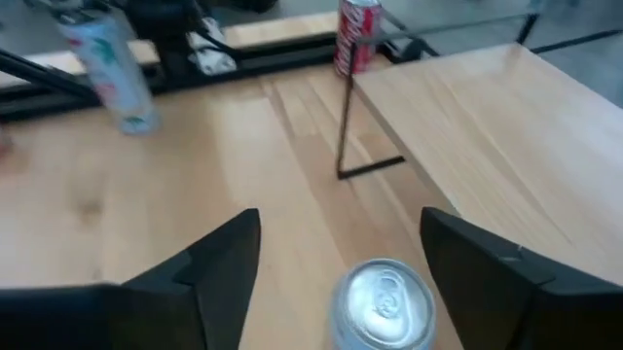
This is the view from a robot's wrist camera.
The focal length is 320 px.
> Does the black frame rail at pixel (345, 174) lie left or right of the jaws? Format: JSON
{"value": "right"}
> Compute the up-down displacement of the can at pixel (384, 316) from the gripper's pointing axis in the gripper's frame. Use millimeters. No need to be exact. Format: JSON Use signs: + is up.
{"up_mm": -82}
> Tell me if the can at pixel (384, 316) is further right than the fingers. Format: JSON
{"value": true}
> How much reach is still needed along the approach axis to get level with the black frame rail at pixel (345, 174) in millimeters? No need to be exact. Format: JSON
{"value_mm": 282}
> How far into the scene is the can at pixel (384, 316), counting from the camera in millimeters? No need to be exact. Format: JSON
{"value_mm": 179}
